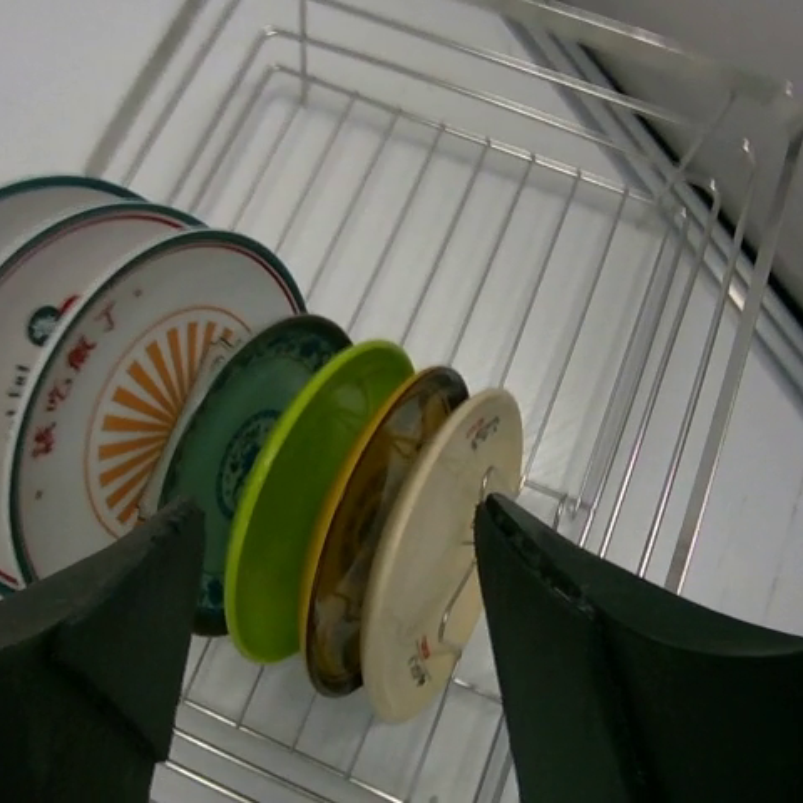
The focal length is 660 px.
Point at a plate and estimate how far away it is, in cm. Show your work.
Position in the image: (317, 430)
Edge pixels: (238, 646), (364, 343)
Size in the image = sqrt((364 - 238)^2 + (646 - 343)^2) = 328 px
Physical size ≈ 12.4 cm
Distance from the camera = focal length * physical size / size in the image = 660 * 12.4 / 328 = 25.0 cm
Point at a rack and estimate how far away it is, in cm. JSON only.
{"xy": [440, 196], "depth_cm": 41.6}
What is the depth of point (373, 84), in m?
0.438
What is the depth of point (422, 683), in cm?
27.0
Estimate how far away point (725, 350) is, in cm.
39.1
